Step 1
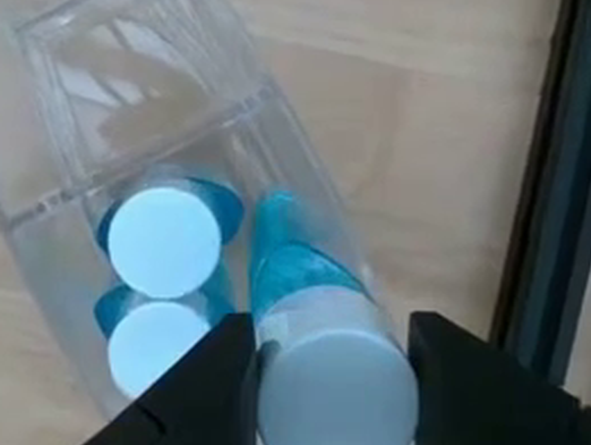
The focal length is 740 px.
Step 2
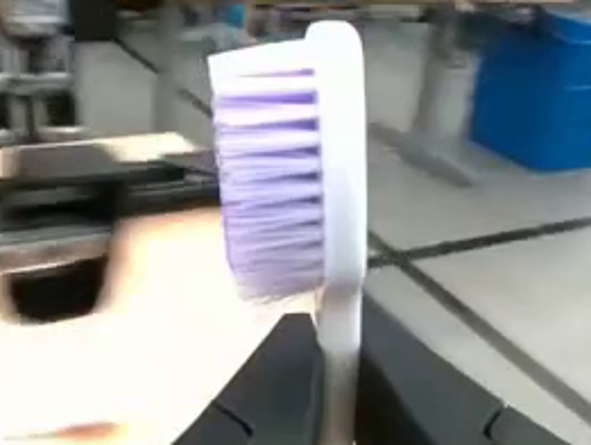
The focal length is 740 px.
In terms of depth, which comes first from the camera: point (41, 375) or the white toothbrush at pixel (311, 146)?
white toothbrush at pixel (311, 146)
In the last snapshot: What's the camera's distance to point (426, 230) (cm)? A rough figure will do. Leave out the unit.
264
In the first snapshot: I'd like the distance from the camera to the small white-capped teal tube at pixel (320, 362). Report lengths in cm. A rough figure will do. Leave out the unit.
9
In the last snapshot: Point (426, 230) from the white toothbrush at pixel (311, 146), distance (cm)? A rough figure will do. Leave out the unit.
260
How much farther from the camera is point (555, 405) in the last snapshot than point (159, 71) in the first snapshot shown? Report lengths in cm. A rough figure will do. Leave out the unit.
159
